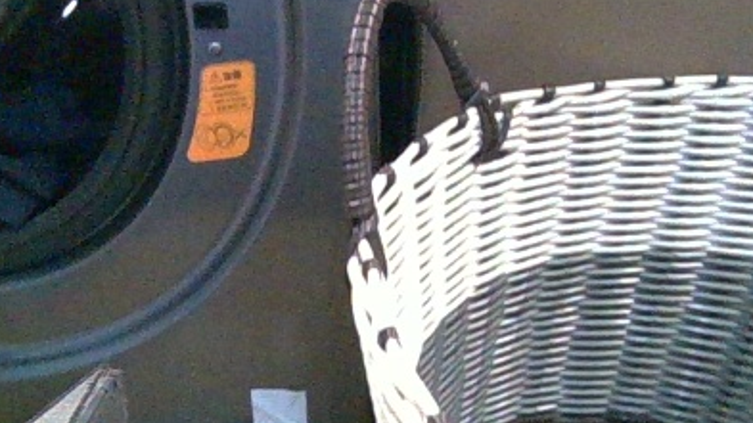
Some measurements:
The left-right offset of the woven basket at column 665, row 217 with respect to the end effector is 0.172 metres to the right.
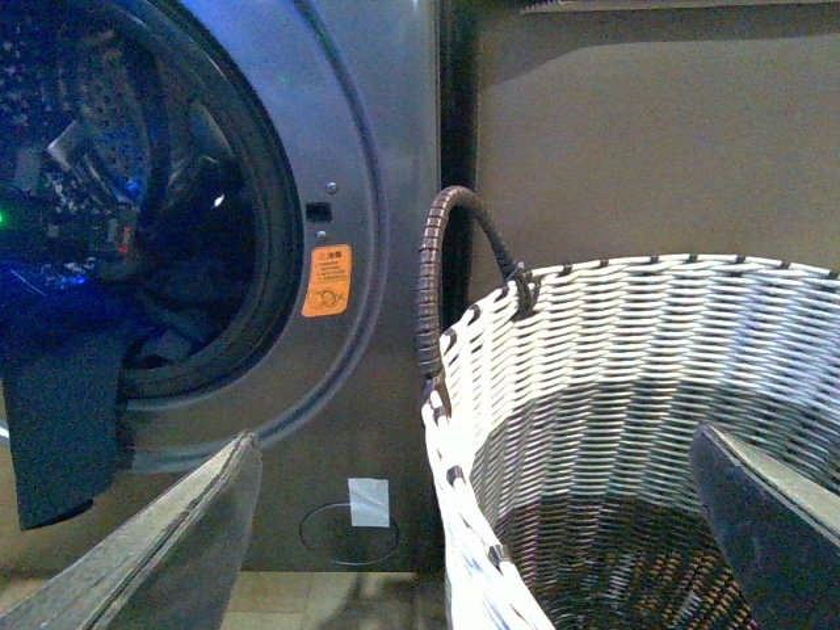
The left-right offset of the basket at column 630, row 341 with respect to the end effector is 0.170 metres to the right.
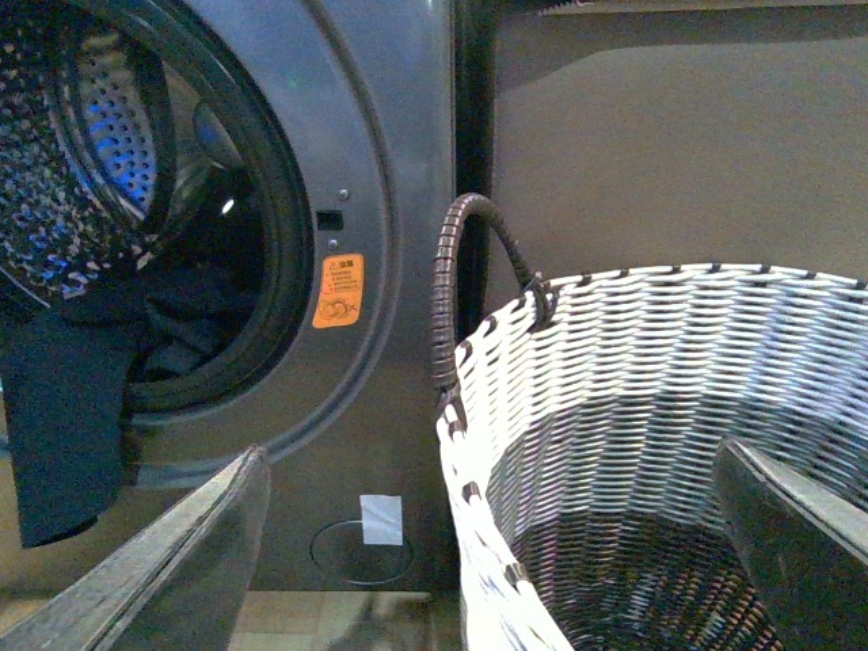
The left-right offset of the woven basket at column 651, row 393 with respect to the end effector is 0.178 metres to the right.
